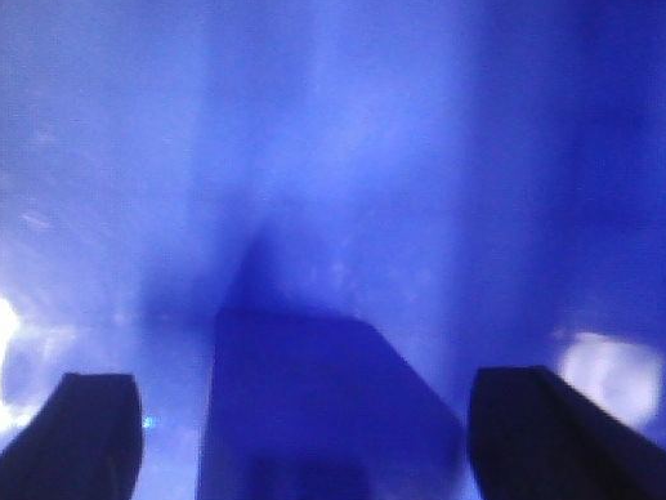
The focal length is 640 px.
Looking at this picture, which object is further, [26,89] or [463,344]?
[463,344]

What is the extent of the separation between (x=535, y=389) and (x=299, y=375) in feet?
0.145

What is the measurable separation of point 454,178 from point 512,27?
1.68 inches

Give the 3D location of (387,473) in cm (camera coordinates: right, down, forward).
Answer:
(0.8, 3.2, 9.4)

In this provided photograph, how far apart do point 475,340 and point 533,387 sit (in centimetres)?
8.6

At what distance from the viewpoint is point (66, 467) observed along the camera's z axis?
3.21 inches

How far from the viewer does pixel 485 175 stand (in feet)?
0.592

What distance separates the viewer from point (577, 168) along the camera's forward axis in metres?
0.185

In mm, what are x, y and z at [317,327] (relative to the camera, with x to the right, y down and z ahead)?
(-4, 21, 176)

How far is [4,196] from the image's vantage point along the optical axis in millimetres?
160

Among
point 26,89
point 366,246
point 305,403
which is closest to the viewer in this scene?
point 305,403

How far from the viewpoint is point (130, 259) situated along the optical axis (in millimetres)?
168

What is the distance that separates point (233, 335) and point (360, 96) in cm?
7.1

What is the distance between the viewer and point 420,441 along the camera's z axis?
0.325 ft

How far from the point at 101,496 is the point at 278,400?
3.4cm

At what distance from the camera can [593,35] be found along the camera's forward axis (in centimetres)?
17.9

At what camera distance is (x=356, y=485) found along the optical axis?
0.091 meters

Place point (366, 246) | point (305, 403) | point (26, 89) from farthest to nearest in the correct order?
point (366, 246)
point (26, 89)
point (305, 403)

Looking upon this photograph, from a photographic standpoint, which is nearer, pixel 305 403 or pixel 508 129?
pixel 305 403

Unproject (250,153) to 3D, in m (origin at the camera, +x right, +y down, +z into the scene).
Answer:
(-0.022, -0.026, 0.169)

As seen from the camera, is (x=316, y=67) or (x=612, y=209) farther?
(x=612, y=209)

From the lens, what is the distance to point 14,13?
15.3 centimetres
